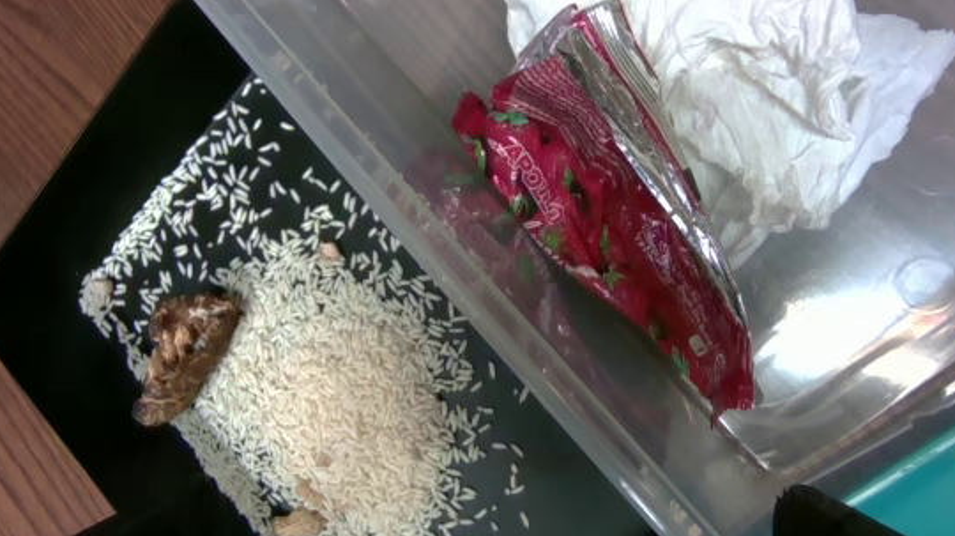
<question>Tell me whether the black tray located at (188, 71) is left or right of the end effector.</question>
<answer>left</answer>
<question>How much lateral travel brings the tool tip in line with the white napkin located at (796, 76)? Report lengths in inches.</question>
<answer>right 3.4 inches</answer>
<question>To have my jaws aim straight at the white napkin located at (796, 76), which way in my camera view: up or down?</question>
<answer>up</answer>
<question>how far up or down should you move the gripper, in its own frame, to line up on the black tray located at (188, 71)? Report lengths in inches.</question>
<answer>up 2.2 inches</answer>
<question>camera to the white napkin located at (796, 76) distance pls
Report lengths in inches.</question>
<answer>6.4 inches</answer>
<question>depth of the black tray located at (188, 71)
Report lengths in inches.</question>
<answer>8.9 inches</answer>
